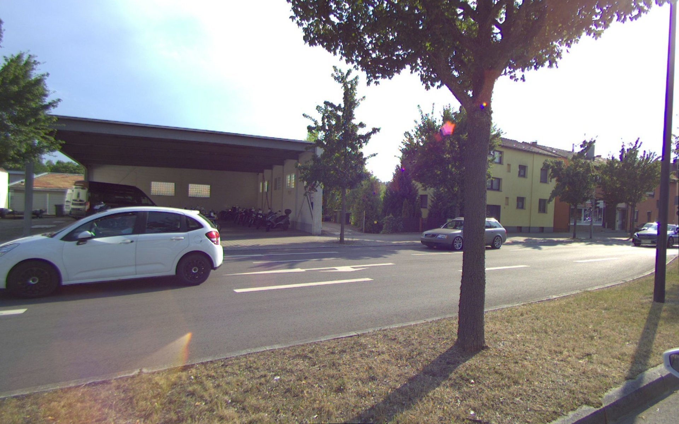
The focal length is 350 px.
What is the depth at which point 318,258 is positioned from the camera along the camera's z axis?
1067 centimetres

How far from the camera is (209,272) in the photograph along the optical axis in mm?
8070

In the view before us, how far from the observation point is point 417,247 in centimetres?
1498

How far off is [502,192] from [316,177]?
20.0m

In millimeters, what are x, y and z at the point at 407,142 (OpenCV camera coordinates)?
(4117, -4335, 21725)

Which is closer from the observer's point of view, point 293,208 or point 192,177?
point 293,208

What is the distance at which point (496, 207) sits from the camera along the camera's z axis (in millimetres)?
29756

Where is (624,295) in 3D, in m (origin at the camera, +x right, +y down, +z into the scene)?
(4.76, 1.31, 5.88)

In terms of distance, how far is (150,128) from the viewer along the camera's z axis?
52.1ft

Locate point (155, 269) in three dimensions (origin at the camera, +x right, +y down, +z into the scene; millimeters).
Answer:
(-3535, 1002, 6608)

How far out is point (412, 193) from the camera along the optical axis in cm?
3039

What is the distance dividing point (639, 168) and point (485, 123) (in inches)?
1480

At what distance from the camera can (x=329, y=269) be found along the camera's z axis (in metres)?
8.85

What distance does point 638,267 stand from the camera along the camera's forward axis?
409 inches

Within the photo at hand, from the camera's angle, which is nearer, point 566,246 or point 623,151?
point 566,246

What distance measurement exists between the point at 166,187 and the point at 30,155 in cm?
2316

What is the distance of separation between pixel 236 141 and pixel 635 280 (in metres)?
16.5

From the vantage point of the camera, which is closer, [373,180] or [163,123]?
[163,123]

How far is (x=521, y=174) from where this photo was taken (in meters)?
31.7

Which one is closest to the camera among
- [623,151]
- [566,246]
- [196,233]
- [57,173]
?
[196,233]

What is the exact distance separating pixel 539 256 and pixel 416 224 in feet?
43.0

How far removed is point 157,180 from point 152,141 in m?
15.9

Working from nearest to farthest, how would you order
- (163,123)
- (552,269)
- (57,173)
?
(552,269) → (163,123) → (57,173)
